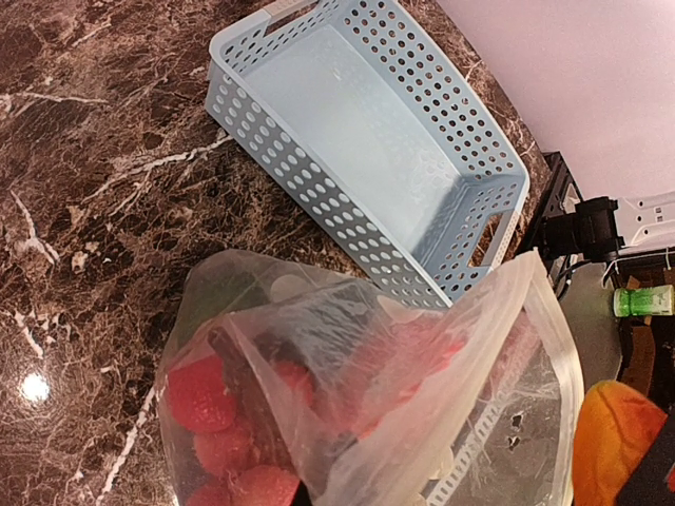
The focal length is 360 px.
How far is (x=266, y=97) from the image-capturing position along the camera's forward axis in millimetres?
310

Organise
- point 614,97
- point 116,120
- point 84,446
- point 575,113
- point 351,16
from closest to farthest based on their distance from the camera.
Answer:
point 84,446
point 116,120
point 351,16
point 614,97
point 575,113

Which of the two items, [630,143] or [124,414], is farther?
[630,143]

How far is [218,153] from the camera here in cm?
28.6

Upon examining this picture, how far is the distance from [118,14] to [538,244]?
23.68 inches

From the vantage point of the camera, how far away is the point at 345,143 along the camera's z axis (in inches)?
13.56

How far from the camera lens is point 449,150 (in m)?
0.403

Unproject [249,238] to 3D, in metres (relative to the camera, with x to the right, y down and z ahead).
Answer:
(-0.064, -0.013, 0.290)

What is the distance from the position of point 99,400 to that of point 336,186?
0.774 ft

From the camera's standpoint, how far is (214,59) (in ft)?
0.675

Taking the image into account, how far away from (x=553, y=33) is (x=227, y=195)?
58.6cm

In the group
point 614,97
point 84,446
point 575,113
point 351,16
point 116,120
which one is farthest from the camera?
point 575,113

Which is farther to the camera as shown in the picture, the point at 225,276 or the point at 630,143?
the point at 630,143

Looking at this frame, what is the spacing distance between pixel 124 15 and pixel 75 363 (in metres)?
0.309

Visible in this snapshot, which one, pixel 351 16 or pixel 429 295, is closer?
pixel 429 295

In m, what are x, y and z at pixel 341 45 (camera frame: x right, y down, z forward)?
(0.014, -0.234, 0.360)

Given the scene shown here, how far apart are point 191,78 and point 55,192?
0.152m

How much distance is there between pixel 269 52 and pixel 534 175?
1.505ft

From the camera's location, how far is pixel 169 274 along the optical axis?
25.7 cm

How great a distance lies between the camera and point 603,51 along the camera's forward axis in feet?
1.333

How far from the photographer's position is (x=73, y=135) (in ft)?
0.748

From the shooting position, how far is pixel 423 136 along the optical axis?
0.398 m

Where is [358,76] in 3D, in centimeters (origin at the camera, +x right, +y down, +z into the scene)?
(3.2, -19.6, 36.4)
